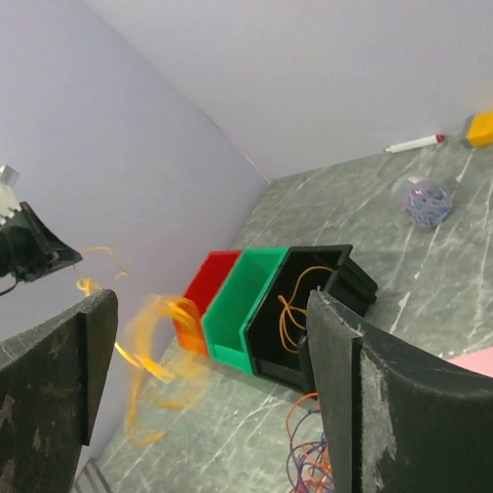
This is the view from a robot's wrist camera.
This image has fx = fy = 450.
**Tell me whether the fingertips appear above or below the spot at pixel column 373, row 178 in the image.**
below

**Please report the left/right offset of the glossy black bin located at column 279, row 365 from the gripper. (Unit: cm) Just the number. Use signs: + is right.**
6.9

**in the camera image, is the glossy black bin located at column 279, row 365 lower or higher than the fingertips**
lower

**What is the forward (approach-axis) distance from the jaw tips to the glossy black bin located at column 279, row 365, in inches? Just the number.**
6.4

